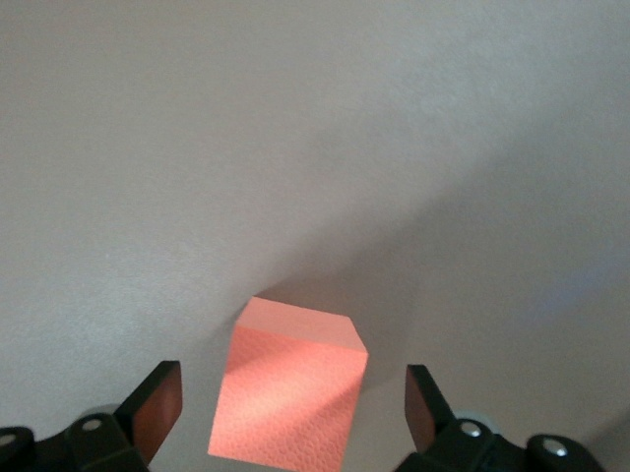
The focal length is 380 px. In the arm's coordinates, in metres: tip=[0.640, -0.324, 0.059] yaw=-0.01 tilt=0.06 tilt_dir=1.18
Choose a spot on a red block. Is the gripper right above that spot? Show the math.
Red block: at (294, 364)
Going straight down, the gripper lands at: (294, 381)
Offset right in the picture ~ 0.000 m
Offset up in the picture ~ 0.008 m
Picture right, in the arm's axes = (cos(yaw), sin(yaw)) = (cos(-0.01), sin(-0.01)) = (1.000, -0.010)
Picture up, in the arm's axes = (-sin(yaw), cos(yaw)) = (0.010, 1.000)
Move = offset right * picture right + offset up * picture up = 0.000 * (1.000, -0.010) + 0.008 * (0.010, 1.000) = (0.000, 0.008) m
Target = tip + move = (0.640, -0.324) + (0.000, 0.008) = (0.640, -0.316) m
Length of the move = sqrt(0.000**2 + 0.008**2) = 0.008 m
Lined up (within 0.02 m)? 0.008 < 0.02, so yes
